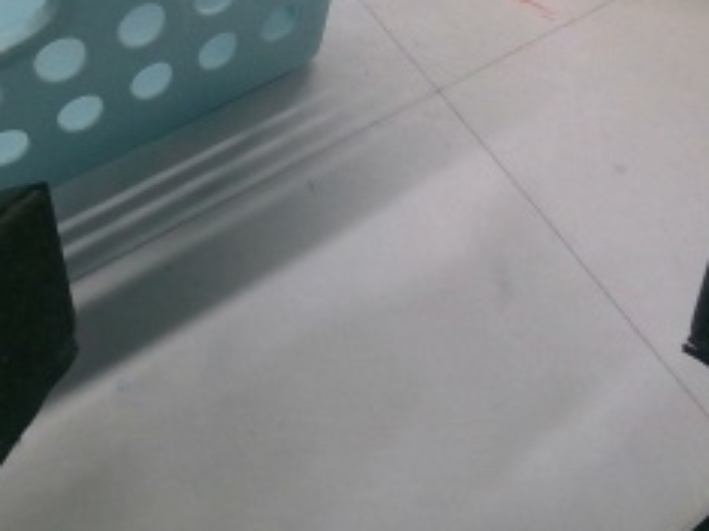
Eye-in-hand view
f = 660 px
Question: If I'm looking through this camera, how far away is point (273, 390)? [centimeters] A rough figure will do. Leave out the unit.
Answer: 13

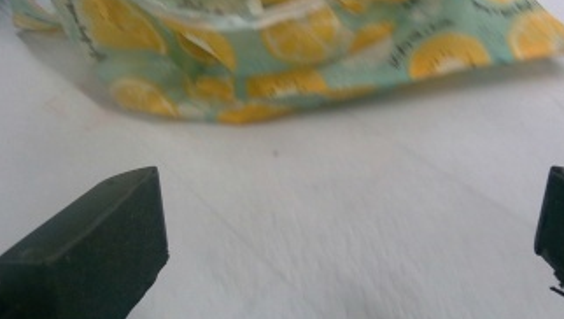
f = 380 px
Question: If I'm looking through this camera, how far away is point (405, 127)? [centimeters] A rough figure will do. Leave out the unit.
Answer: 21

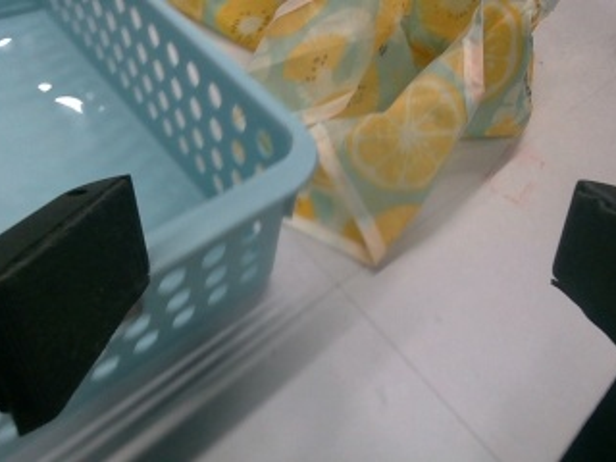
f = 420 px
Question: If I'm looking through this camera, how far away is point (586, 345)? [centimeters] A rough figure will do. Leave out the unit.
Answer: 19

